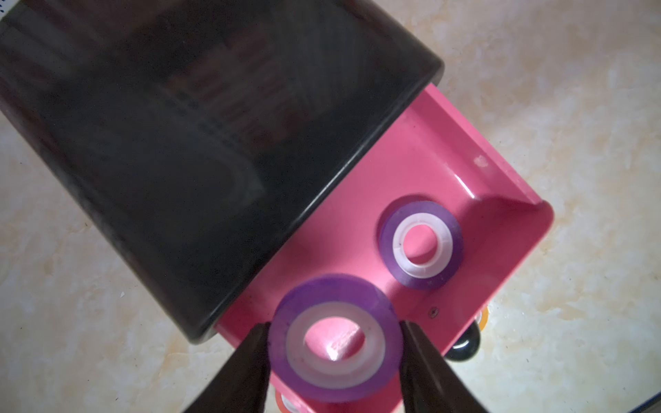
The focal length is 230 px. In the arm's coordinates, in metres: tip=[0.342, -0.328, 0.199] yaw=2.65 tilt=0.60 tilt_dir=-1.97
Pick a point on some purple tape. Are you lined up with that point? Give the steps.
Purple tape: at (334, 287)
Where the gripper would land if lowered straight down: (332, 334)
Gap right in the image ≈ 0.001 m
Gap up in the image ≈ 0.021 m
Image right, in the arm's axes = (cos(yaw), sin(yaw)) = (cos(2.65), sin(2.65)) = (-0.882, 0.472)
Image up, in the arm's axes = (-sin(yaw), cos(yaw)) = (-0.472, -0.882)
Move = gap right × image right + gap up × image up = 0.001 × (-0.882, 0.472) + 0.021 × (-0.472, -0.882) = (-0.011, -0.018) m
Goal = tip + move = (0.342, -0.328) + (-0.011, -0.018) = (0.331, -0.346) m
Distance to move = √((-0.011)² + (-0.018)²) = 0.021 m
Lined up (within 0.02 m)? 0.021 ≥ 0.02, so no
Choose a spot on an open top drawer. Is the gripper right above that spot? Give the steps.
Open top drawer: at (411, 160)
Where the gripper would land if lowered straight down: (332, 334)
Gap right in the image ≈ 0.050 m
Gap up in the image ≈ 0.085 m
Image right, in the arm's axes = (cos(yaw), sin(yaw)) = (cos(2.65), sin(2.65)) = (-0.882, 0.472)
Image up, in the arm's axes = (-sin(yaw), cos(yaw)) = (-0.472, -0.882)
Move = gap right × image right + gap up × image up = 0.050 × (-0.882, 0.472) + 0.085 × (-0.472, -0.882) = (-0.084, -0.051) m
Goal = tip + move = (0.342, -0.328) + (-0.084, -0.051) = (0.258, -0.379) m
Distance to move = √((-0.084)² + (-0.051)²) = 0.098 m
Lined up (within 0.02 m)? 0.098 ≥ 0.02, so no
